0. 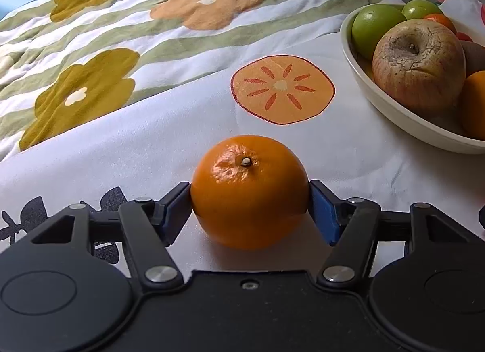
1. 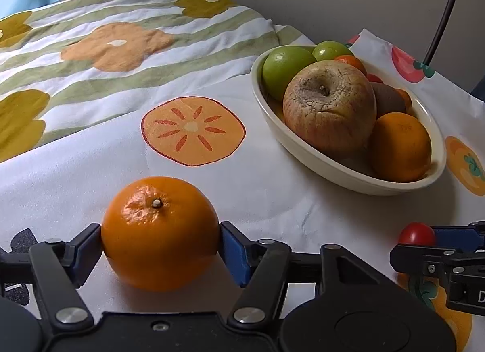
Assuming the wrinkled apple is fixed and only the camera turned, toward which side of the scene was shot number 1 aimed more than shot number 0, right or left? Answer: right
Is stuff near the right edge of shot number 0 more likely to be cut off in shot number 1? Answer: no
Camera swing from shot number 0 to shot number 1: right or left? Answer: right
